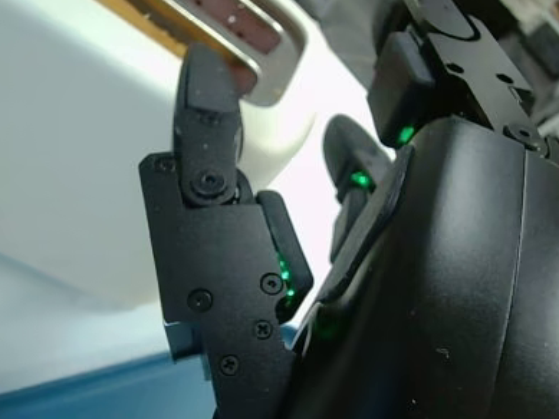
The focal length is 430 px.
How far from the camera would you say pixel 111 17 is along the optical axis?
0.138 metres

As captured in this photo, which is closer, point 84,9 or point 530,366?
point 530,366

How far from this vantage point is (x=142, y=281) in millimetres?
216

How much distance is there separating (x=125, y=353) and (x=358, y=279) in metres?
0.209

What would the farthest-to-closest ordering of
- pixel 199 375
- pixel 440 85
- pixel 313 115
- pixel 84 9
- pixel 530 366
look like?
pixel 199 375 > pixel 313 115 > pixel 84 9 > pixel 440 85 > pixel 530 366

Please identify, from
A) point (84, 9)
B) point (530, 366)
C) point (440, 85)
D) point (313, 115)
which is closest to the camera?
point (530, 366)

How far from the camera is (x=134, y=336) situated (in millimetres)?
246

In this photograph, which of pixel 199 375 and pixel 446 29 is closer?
pixel 446 29

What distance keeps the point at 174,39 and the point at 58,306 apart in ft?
0.498

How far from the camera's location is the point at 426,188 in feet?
0.214

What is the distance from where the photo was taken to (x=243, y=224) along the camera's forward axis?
79mm

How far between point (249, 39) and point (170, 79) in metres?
0.061

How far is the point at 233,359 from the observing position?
0.226ft

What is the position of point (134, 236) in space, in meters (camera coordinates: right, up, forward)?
(-0.062, -0.012, 0.190)

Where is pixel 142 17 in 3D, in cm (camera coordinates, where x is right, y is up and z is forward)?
(-5.1, 7.2, 16.7)

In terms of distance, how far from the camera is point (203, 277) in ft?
0.245

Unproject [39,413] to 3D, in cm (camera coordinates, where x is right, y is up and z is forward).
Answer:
(-11.0, -9.4, 20.1)

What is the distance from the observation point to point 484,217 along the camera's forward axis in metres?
0.064

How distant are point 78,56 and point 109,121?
2.2 centimetres

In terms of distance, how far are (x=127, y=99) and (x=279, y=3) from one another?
0.101 meters

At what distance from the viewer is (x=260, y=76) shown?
17.3 centimetres

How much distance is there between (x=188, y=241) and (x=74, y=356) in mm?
185

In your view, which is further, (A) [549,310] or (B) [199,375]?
(B) [199,375]
